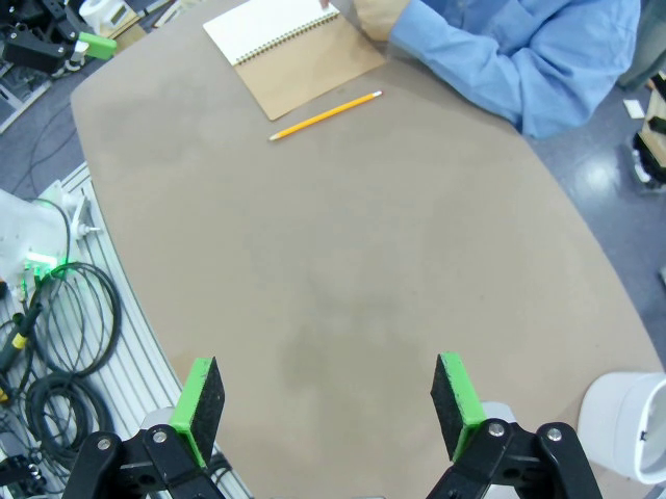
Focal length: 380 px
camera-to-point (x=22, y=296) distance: 59.0 cm
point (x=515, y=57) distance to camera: 44.5 cm
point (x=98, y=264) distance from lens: 65.5 cm
